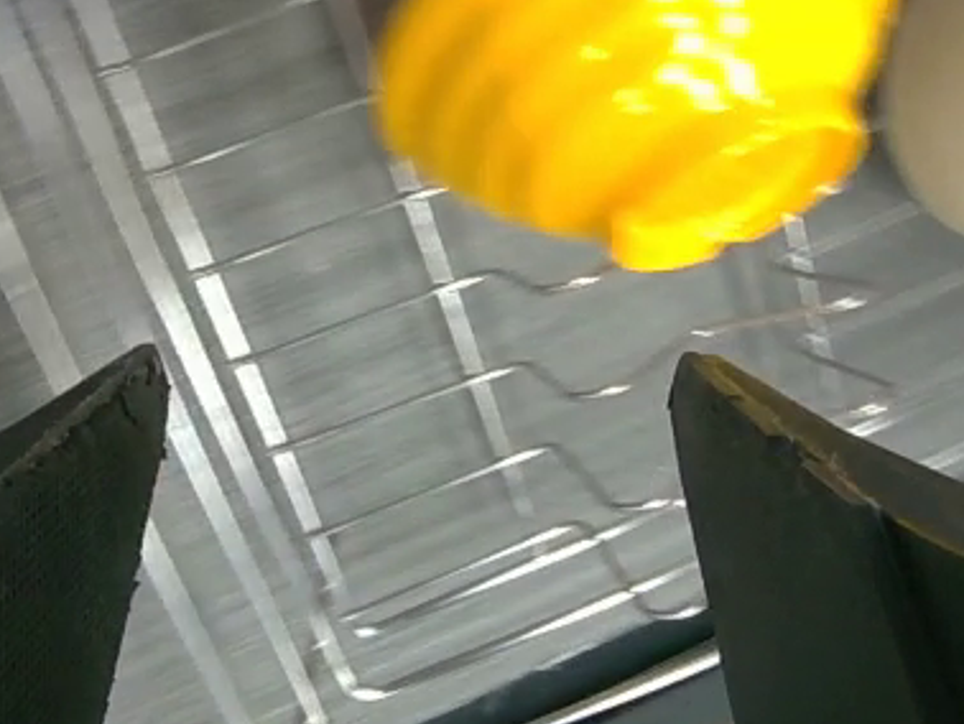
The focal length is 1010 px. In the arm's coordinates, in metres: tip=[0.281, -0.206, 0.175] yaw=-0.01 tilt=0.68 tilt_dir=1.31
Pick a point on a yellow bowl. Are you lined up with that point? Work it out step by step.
Yellow bowl: at (654, 29)
Spot straight below the gripper: (326, 183)
Gap right in the image ~ 0.048 m
Gap up in the image ~ 0.047 m
Image right, in the arm's axes = (cos(yaw), sin(yaw)) = (cos(-0.01), sin(-0.01)) = (1.000, -0.010)
Image up, in the arm's axes = (-sin(yaw), cos(yaw)) = (0.010, 1.000)
Move = gap right * image right + gap up * image up = 0.048 * (1.000, -0.010) + 0.047 * (0.010, 1.000) = (0.048, 0.047) m
New position = tip + move = (0.281, -0.206) + (0.048, 0.047) = (0.329, -0.159) m
Distance to move = sqrt(0.048**2 + 0.047**2) = 0.067 m
Lined up (within 0.02 m)? 0.067 >= 0.02, so no
